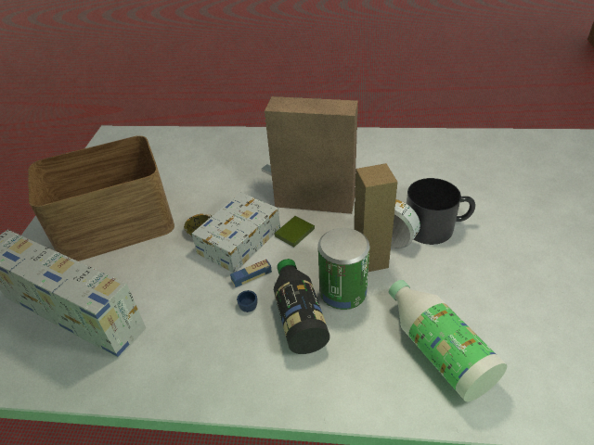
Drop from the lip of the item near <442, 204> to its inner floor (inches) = 2.7
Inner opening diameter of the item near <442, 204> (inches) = 3.3
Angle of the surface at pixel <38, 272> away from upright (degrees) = 90
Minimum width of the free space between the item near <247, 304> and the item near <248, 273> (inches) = 1.1
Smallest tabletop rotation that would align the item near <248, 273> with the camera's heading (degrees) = 64
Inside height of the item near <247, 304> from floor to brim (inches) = 0.5
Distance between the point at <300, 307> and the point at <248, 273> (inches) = 5.6
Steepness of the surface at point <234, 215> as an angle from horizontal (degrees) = 0
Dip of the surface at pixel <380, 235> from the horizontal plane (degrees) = 90
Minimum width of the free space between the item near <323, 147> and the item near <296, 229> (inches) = 1.1
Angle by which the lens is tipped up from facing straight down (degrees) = 48
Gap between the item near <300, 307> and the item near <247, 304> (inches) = 1.1
